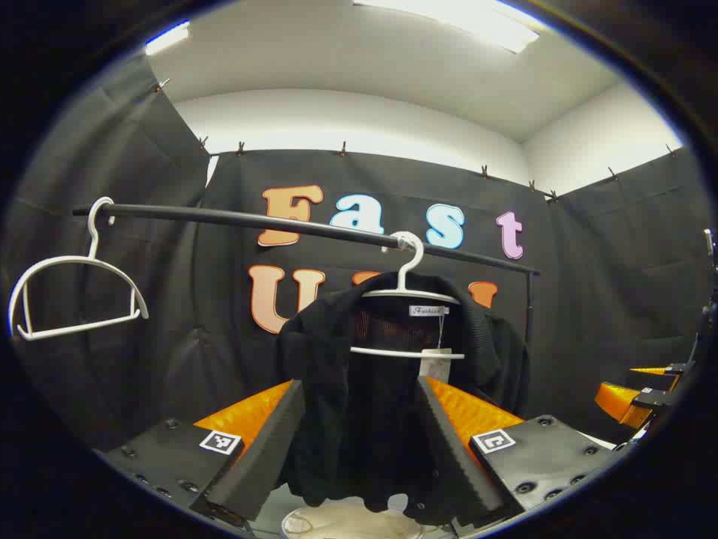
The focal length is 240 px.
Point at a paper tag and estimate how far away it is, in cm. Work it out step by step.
Pixel: (418, 309)
Opposite edges: (409, 311), (449, 311)
Size in pixels = 449 - 409 = 40 px
Actual size: about 5.5 cm
Distance = focal length * actual size / size in pixels = 240 * 5.5 / 40 = 33.0 cm
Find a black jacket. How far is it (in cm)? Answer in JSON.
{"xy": [332, 451], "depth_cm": 27.5}
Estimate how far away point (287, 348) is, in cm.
33.6
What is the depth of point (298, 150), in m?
1.090
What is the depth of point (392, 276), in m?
0.327
